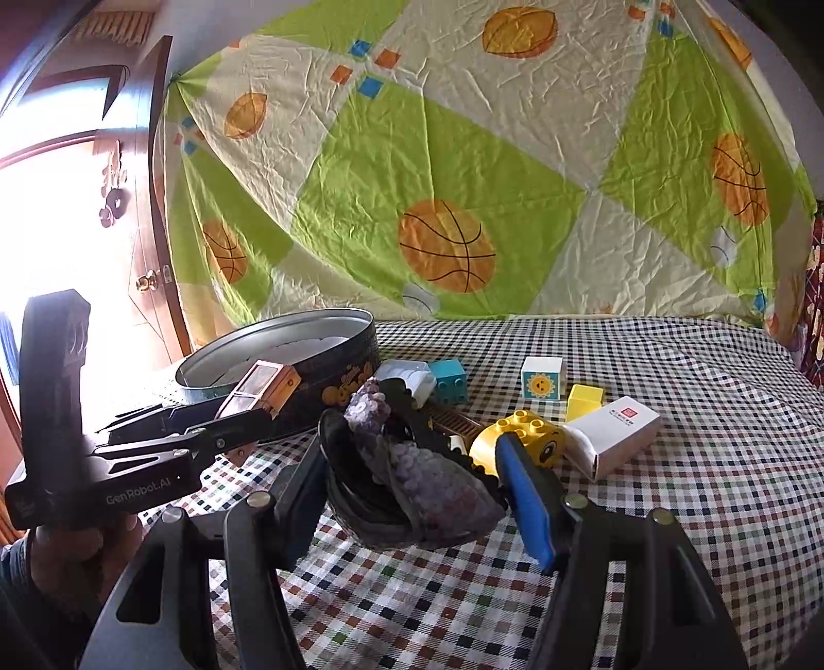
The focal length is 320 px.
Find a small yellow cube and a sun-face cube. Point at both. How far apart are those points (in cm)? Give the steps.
Small yellow cube: at (585, 402), depth: about 22.7 cm
Sun-face cube: at (541, 379), depth: about 27.9 cm
Gap across the image: about 2.4 cm
Depth gap = 27.9 - 22.7 = 5.2 cm
Total distance = sqrt(gap across the image^2 + depth gap^2) = sqrt(2.4^2 + 5.2^2) = 5.7 cm
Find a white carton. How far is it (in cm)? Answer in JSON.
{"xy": [613, 436], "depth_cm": 18.2}
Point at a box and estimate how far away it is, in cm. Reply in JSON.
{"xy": [263, 387], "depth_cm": 18.4}
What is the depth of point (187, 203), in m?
0.602
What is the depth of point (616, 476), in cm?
17.7
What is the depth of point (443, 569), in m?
0.143
